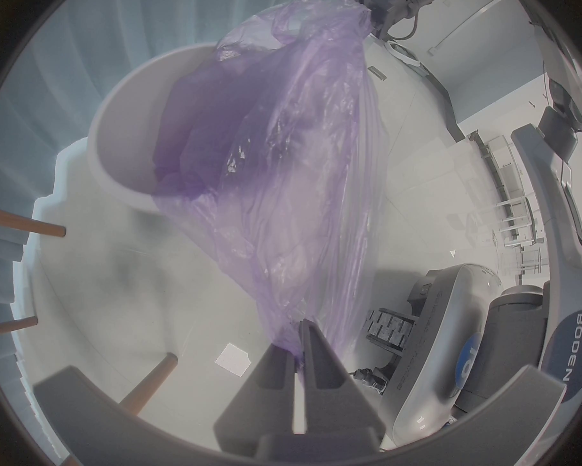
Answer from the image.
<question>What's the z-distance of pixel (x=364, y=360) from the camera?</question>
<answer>35.1 cm.</answer>
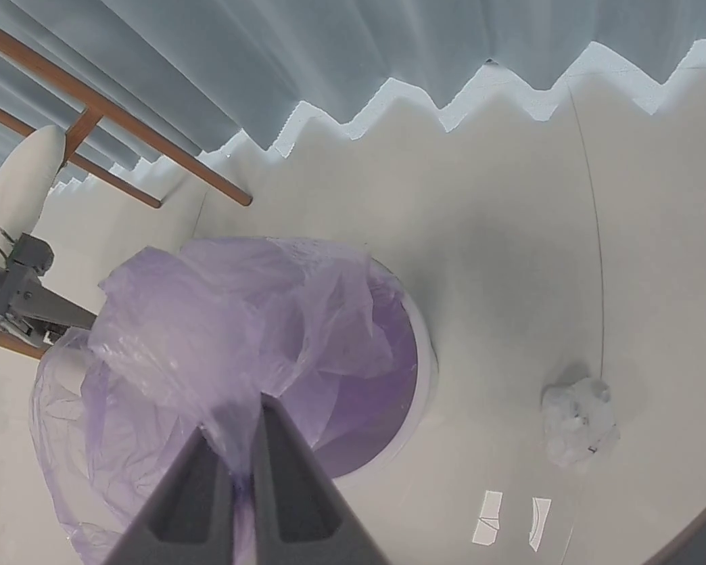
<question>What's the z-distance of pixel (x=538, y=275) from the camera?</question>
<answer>48.5 cm.</answer>
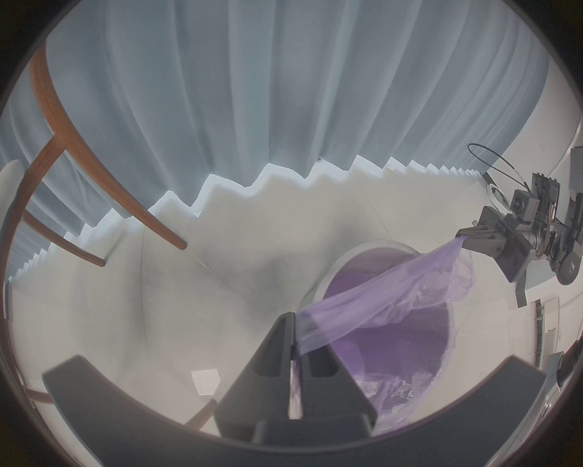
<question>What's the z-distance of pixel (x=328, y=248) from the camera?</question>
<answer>44.4 cm.</answer>
